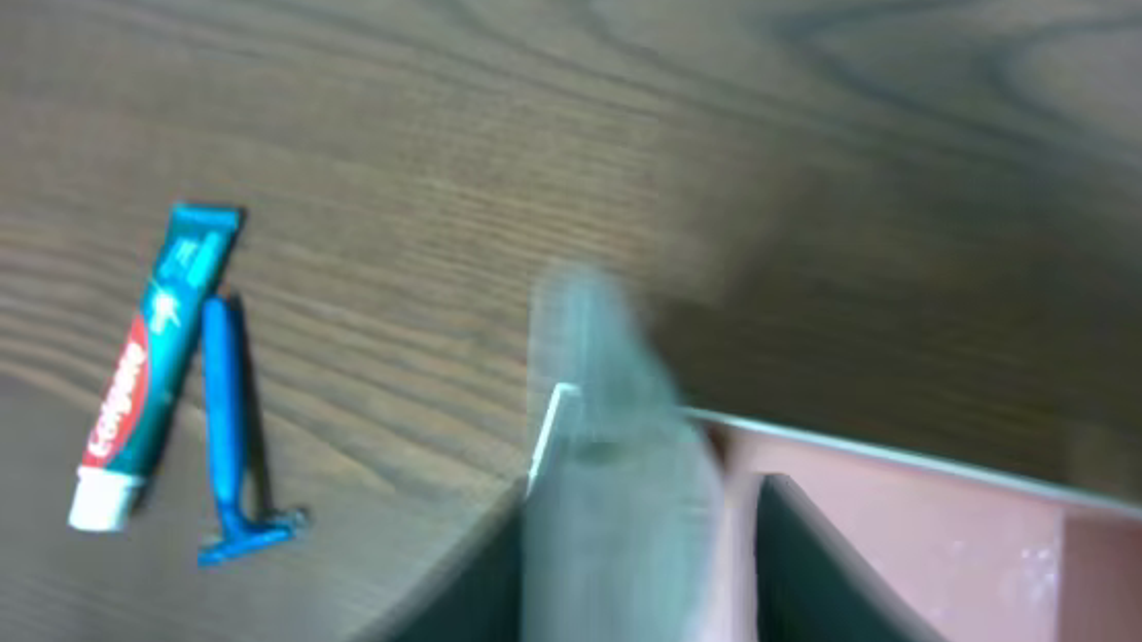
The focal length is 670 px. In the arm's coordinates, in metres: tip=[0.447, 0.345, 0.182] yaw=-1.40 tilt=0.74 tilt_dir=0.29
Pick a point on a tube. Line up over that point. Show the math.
Tube: pixel (126, 441)
Going straight down, the gripper lands at: (704, 504)
Offset right in the image ~ -0.242 m
Offset up in the image ~ 0.022 m
Image right, in the arm's axes = (cos(yaw), sin(yaw)) = (cos(-1.40), sin(-1.40)) = (0.170, -0.985)
Image up, in the arm's axes = (-sin(yaw), cos(yaw)) = (0.985, 0.170)
Move = offset right * image right + offset up * image up = -0.242 * (0.170, -0.985) + 0.022 * (0.985, 0.170) = (-0.019, 0.242) m
New position = tip + move = (0.447, 0.345) + (-0.019, 0.242) = (0.428, 0.587) m
Distance to move = sqrt((-0.019)**2 + 0.242**2) = 0.243 m
Lined up before moving (within 0.02 m)? 0.243 >= 0.02, so no
